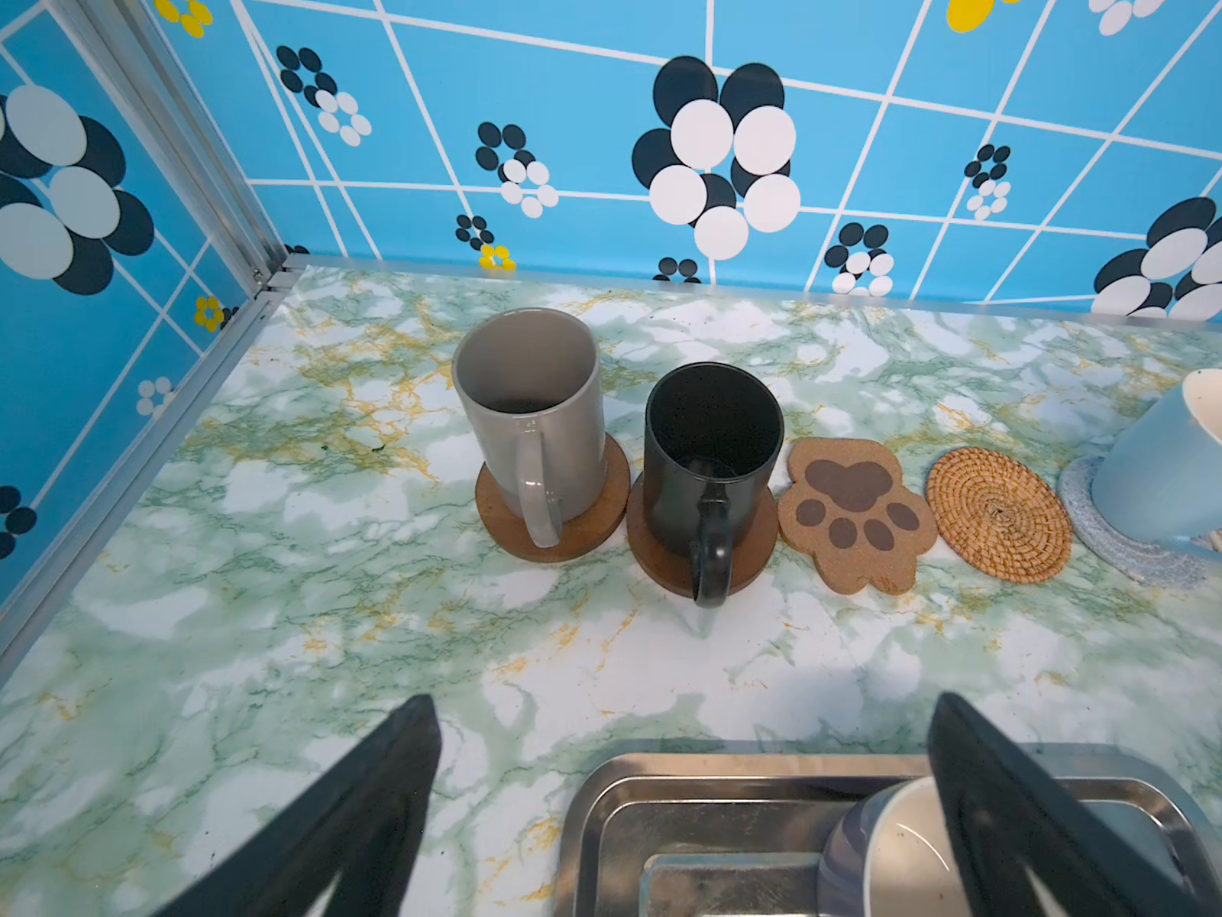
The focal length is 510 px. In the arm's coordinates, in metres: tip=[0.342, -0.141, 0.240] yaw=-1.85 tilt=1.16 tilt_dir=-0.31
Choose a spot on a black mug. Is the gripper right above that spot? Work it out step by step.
Black mug: at (712, 415)
Spot straight below the gripper: (640, 826)
Offset right in the picture ≈ 0.038 m
Offset up in the picture ≈ 0.201 m
Picture right, in the arm's axes = (cos(yaw), sin(yaw)) = (cos(-1.85), sin(-1.85)) = (-0.276, -0.961)
Picture up, in the arm's axes = (-sin(yaw), cos(yaw)) = (0.961, -0.276)
Move = offset right × picture right + offset up × picture up = 0.038 × (-0.276, -0.961) + 0.201 × (0.961, -0.276) = (0.183, -0.092) m
New position = tip + move = (0.342, -0.141) + (0.183, -0.092) = (0.525, -0.233) m
Length of the move = √(0.183² + (-0.092)²) = 0.205 m
Lined up (within 0.02 m)? 0.205 ≥ 0.02, so no
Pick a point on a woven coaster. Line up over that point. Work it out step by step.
Woven coaster: at (1003, 520)
Spot straight below the gripper: (640, 826)
Offset right in the picture ≈ 0.266 m
Offset up in the picture ≈ 0.173 m
Picture right, in the arm's axes = (cos(yaw), sin(yaw)) = (cos(-1.85), sin(-1.85)) = (-0.276, -0.961)
Picture up, in the arm's axes = (-sin(yaw), cos(yaw)) = (0.961, -0.276)
Move = offset right × picture right + offset up × picture up = 0.266 × (-0.276, -0.961) + 0.173 × (0.961, -0.276) = (0.093, -0.303) m
New position = tip + move = (0.342, -0.141) + (0.093, -0.303) = (0.435, -0.444) m
Length of the move = √(0.093² + (-0.303)²) = 0.317 m
Lined up before moving (within 0.02 m)? 0.317 ≥ 0.02, so no
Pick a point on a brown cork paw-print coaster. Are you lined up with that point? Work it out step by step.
Brown cork paw-print coaster: at (855, 520)
Spot straight below the gripper: (640, 826)
Offset right in the picture ≈ 0.151 m
Offset up in the picture ≈ 0.169 m
Picture right, in the arm's axes = (cos(yaw), sin(yaw)) = (cos(-1.85), sin(-1.85)) = (-0.276, -0.961)
Picture up, in the arm's axes = (-sin(yaw), cos(yaw)) = (0.961, -0.276)
Move = offset right × picture right + offset up × picture up = 0.151 × (-0.276, -0.961) + 0.169 × (0.961, -0.276) = (0.121, -0.192) m
New position = tip + move = (0.342, -0.141) + (0.121, -0.192) = (0.463, -0.333) m
Length of the move = √(0.121² + (-0.192)²) = 0.227 m
Lined up (within 0.02 m)? 0.227 ≥ 0.02, so no
